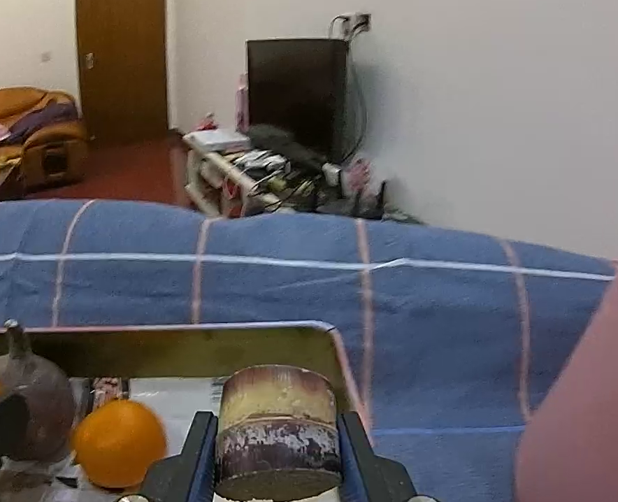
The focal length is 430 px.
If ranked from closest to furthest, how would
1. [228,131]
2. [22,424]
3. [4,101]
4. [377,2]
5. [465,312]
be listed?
[22,424], [465,312], [377,2], [228,131], [4,101]

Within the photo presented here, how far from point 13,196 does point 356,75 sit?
181.7 centimetres

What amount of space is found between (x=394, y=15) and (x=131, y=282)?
136.9cm

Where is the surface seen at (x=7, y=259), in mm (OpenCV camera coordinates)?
(-194, -1, 230)

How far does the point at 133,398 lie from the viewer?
18.6 cm

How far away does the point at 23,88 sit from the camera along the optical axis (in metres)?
3.02

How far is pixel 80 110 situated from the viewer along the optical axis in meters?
3.61

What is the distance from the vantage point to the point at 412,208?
1382 millimetres

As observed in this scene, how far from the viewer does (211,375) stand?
0.652ft

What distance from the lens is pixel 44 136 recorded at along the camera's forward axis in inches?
105.73

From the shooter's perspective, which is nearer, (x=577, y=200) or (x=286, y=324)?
(x=286, y=324)

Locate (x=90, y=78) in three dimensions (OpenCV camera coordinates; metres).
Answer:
(-2.040, -1.748, 3.546)

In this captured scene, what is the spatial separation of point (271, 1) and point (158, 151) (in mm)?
2227

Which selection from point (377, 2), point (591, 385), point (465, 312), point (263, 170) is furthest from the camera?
point (263, 170)

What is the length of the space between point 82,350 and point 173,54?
14.475 feet

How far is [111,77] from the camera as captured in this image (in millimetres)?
3656

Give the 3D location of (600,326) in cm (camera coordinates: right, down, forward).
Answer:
(11.5, 2.4, 13.9)

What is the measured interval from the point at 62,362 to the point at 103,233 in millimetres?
87

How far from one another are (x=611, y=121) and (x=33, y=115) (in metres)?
3.67

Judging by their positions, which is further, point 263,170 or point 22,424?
point 263,170

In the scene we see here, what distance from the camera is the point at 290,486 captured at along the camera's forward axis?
0.09 meters

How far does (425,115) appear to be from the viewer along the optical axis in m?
1.25

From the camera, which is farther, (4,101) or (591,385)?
(4,101)
